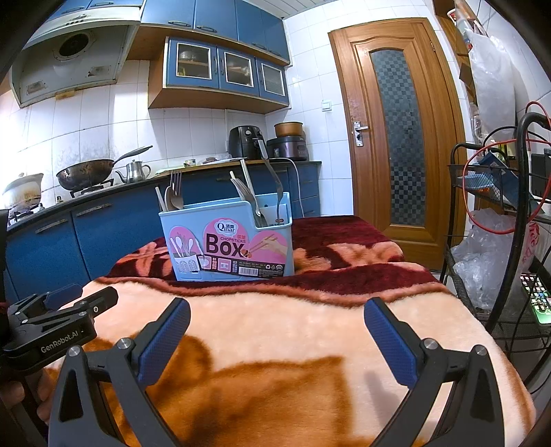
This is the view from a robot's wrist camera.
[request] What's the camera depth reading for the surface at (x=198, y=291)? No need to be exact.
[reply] approx. 26 cm
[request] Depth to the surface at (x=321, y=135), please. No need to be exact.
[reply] approx. 150 cm
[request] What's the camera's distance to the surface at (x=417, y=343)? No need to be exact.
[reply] approx. 6 cm
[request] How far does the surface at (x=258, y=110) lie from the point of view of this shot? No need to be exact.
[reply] approx. 161 cm
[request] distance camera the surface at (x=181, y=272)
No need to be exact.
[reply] approx. 30 cm
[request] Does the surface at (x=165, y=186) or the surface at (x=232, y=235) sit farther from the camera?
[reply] the surface at (x=165, y=186)
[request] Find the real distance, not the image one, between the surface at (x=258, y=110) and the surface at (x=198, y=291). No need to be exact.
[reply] approx. 180 cm
